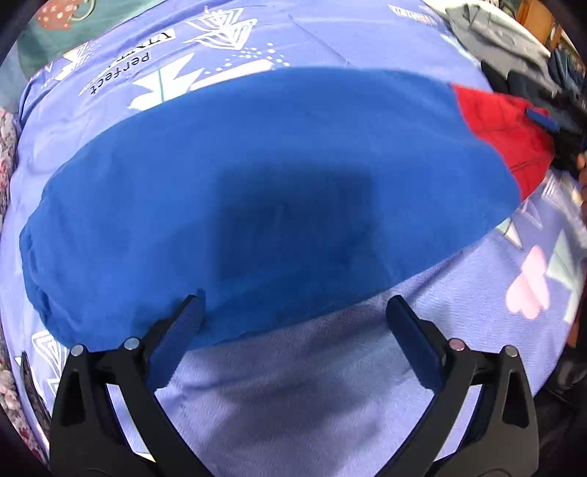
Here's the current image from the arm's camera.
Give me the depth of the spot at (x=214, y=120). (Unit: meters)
It's roughly 0.134 meters from the lens.
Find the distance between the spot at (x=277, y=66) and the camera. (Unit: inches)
Depth: 7.6 inches.
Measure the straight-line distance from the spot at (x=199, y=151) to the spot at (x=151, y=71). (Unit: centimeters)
Roughly 21.6 centimeters.
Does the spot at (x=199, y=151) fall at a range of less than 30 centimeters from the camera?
yep
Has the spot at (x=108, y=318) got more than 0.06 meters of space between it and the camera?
yep
